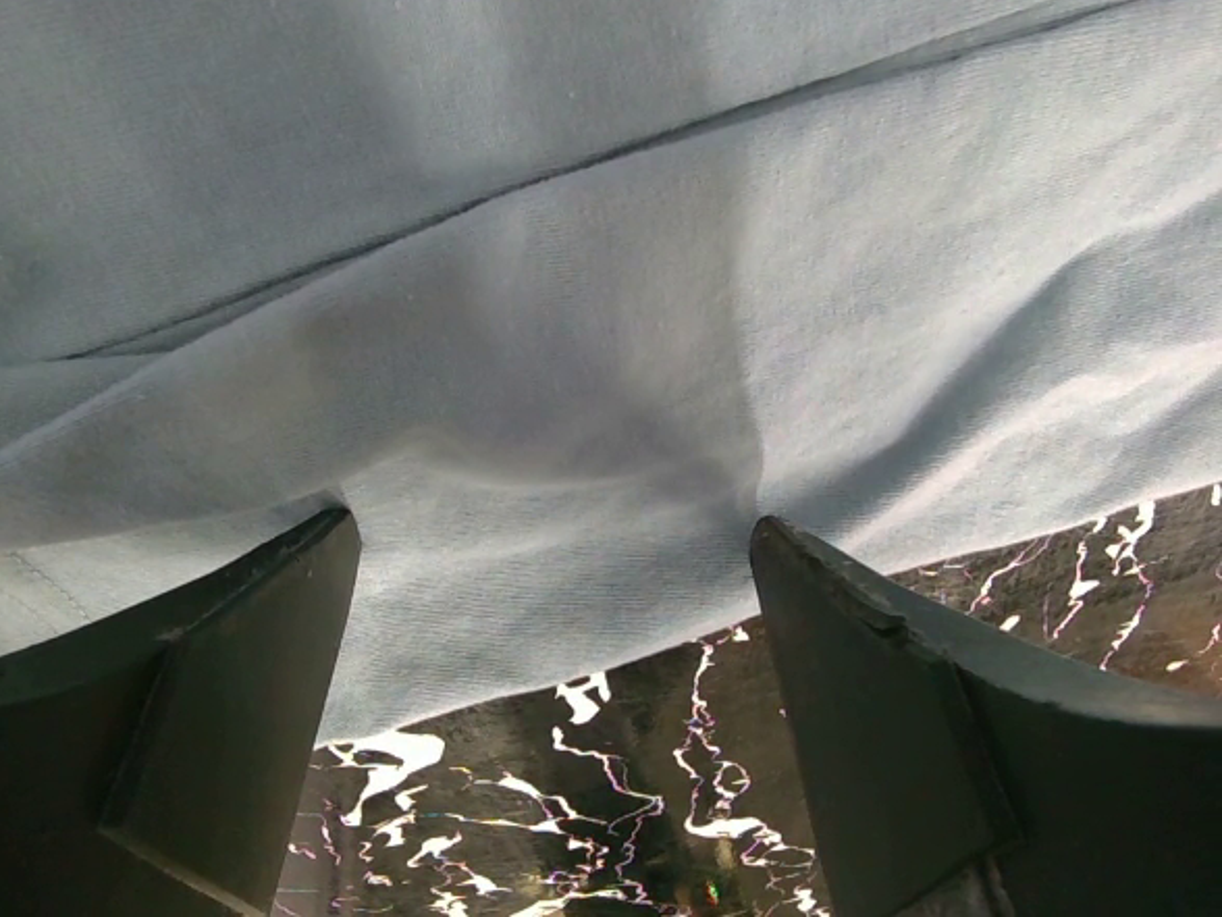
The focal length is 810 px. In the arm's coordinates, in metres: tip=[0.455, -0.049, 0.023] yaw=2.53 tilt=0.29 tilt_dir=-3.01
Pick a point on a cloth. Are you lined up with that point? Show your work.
Cloth: at (564, 250)
Going straight down, the gripper lands at: (545, 517)
Offset right in the image: about 0.003 m
Offset up in the image: about 0.056 m
Image right, in the arm's axes = (cos(yaw), sin(yaw)) = (cos(2.53), sin(2.53)) = (-0.819, 0.574)
Image up, in the arm's axes = (-sin(yaw), cos(yaw)) = (-0.574, -0.819)
Move = offset right * image right + offset up * image up = 0.003 * (-0.819, 0.574) + 0.056 * (-0.574, -0.819) = (-0.035, -0.044) m
New position = tip + move = (0.455, -0.049) + (-0.035, -0.044) = (0.420, -0.093) m
Length of the move = sqrt((-0.035)^2 + (-0.044)^2) = 0.056 m
Lined up (within 0.02 m)? 0.056 >= 0.02, so no
